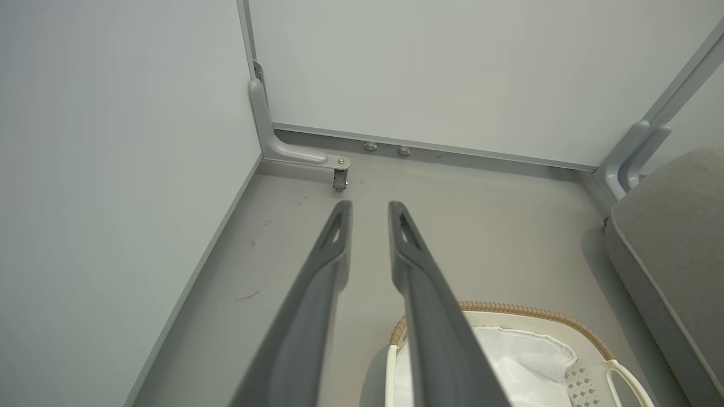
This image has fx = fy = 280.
At what distance from the camera does point x=114, y=300 appear (metres)?
Answer: 0.275
Give me the range from the camera to point x=556, y=294. In metres, please.
Answer: 0.555
Find the depth of point x=158, y=237. In metres, please.
Answer: 0.331
